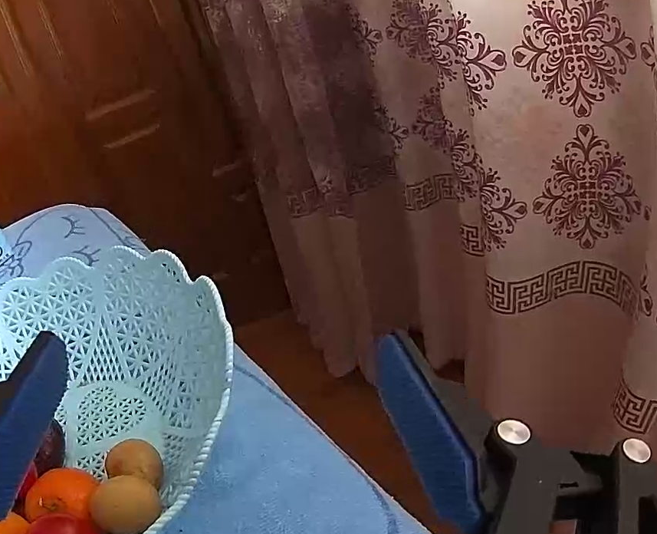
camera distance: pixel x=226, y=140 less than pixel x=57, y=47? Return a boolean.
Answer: False
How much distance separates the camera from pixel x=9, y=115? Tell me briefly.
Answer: Roughly 90.4 centimetres.
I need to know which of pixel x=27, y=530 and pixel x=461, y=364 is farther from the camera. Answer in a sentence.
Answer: Pixel x=461, y=364 is farther.
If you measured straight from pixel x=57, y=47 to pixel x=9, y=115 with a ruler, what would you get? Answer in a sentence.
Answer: My estimate is 21.0 centimetres.
